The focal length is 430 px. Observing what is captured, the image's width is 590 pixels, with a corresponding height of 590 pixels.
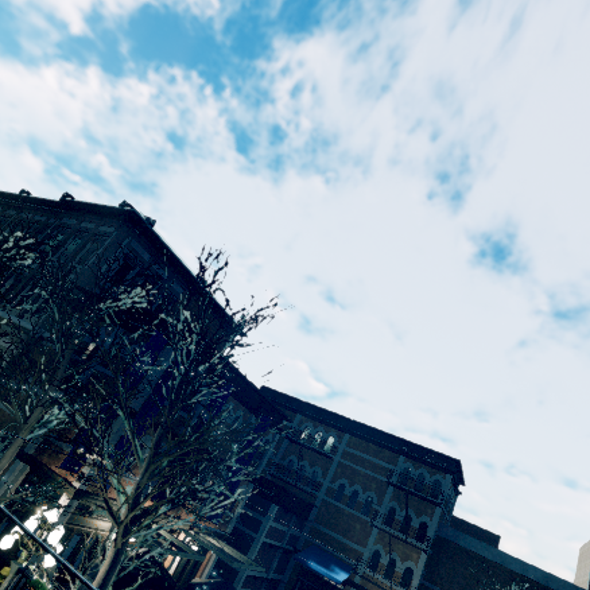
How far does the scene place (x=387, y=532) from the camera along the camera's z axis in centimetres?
2367

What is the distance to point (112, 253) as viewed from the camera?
841 inches

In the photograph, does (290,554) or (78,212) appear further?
(290,554)

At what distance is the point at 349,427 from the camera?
96.0 ft

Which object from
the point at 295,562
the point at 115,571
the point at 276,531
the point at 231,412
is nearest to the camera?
the point at 115,571

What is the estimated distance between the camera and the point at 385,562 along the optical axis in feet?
78.9

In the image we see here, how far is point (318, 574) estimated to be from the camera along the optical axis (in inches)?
991

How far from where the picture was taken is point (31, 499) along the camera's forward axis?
40.6ft

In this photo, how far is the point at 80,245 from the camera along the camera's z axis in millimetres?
22200

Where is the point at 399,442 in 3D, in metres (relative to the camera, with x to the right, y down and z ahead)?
(6.91, 9.74, 27.58)

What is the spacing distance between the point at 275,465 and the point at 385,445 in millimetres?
7384

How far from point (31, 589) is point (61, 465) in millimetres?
3260

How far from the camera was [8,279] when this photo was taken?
23012mm

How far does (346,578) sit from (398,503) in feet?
16.5

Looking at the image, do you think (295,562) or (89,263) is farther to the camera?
(295,562)

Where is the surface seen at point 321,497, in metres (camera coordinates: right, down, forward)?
(1.78, 13.05, 27.30)

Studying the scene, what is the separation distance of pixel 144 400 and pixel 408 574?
18.3 metres

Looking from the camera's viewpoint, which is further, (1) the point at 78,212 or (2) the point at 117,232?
(1) the point at 78,212

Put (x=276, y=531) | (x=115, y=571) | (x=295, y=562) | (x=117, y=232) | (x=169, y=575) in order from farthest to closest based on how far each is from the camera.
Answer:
(x=295, y=562) > (x=276, y=531) > (x=117, y=232) > (x=169, y=575) > (x=115, y=571)

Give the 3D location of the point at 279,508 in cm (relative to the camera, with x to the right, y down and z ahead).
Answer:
(-77, 1191, 2384)

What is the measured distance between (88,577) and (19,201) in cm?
2228

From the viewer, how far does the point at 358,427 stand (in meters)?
29.2

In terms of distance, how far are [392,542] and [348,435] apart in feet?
22.6
